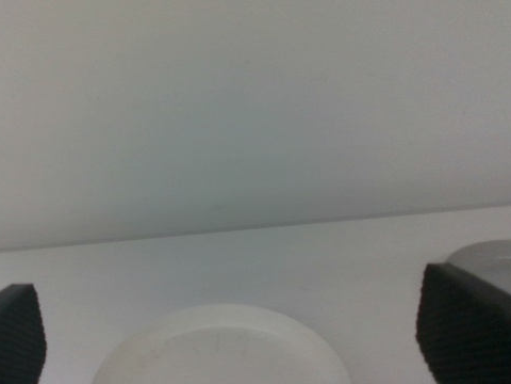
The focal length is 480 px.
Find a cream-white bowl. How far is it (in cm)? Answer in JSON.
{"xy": [220, 347], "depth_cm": 40.5}
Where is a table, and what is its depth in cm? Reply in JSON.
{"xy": [187, 271], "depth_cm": 52.9}
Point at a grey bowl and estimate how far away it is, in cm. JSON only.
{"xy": [508, 256], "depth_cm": 51.2}
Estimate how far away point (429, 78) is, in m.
0.603
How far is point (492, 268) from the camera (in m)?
0.495
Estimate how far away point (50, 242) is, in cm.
66.0
